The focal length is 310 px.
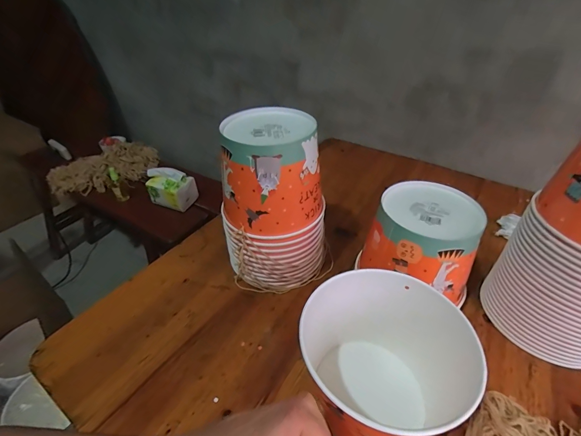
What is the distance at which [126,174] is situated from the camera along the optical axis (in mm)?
1117

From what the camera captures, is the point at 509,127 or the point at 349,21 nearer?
the point at 509,127

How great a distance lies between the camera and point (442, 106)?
733 millimetres

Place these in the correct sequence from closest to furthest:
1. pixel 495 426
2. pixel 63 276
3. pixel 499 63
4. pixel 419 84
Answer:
pixel 495 426
pixel 499 63
pixel 419 84
pixel 63 276

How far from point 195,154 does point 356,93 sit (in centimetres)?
81.8

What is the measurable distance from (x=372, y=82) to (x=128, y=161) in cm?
88.4

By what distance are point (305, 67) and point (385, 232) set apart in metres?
0.692

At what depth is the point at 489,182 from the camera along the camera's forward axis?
2.450 feet

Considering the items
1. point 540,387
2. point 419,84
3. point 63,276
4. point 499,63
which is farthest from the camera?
point 63,276

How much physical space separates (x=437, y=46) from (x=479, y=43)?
0.270 ft

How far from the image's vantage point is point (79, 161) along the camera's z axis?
1087 mm

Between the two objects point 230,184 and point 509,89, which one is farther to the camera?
point 509,89

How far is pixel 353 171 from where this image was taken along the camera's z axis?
80.4 cm

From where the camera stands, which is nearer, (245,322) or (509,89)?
(245,322)

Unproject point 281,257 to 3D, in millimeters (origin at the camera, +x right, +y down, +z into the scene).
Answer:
(-14, 59, 459)

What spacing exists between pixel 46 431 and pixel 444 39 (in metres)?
0.889

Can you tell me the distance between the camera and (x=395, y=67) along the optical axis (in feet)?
2.548

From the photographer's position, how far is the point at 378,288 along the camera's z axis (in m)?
0.362

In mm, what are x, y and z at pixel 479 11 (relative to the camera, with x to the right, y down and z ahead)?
(374, -407, 606)

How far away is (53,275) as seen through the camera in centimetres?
132.0

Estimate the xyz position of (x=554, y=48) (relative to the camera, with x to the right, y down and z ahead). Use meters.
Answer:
(0.511, -0.327, 0.594)

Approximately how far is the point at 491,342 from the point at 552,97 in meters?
0.533

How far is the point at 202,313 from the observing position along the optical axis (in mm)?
469
